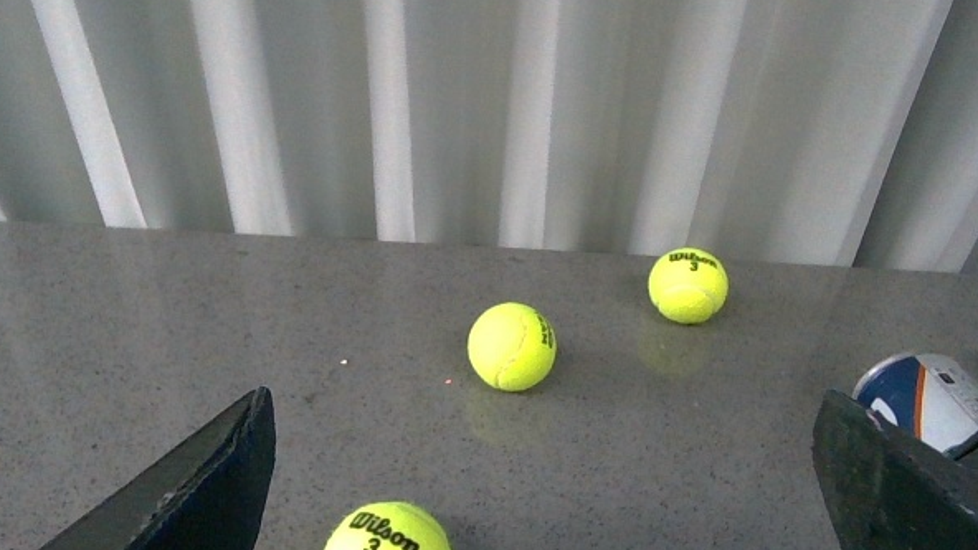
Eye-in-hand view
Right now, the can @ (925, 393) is 302 mm from the gripper tips.
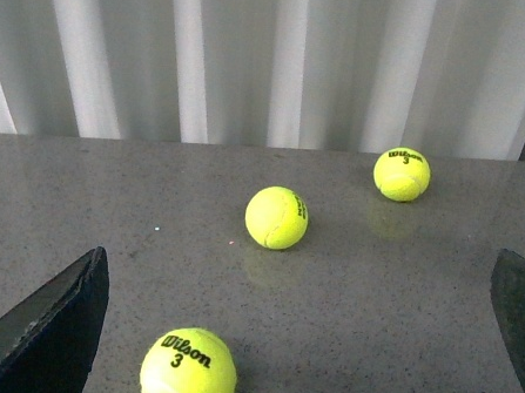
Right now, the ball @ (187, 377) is 241 mm from the gripper tips.
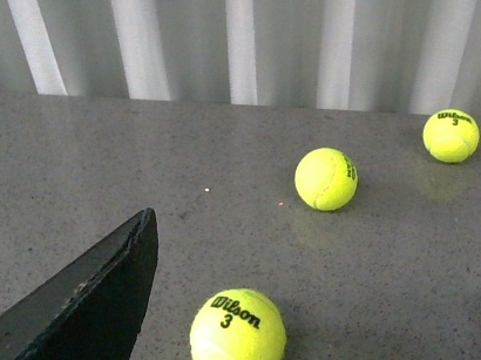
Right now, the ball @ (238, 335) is 242 mm from the gripper tips.
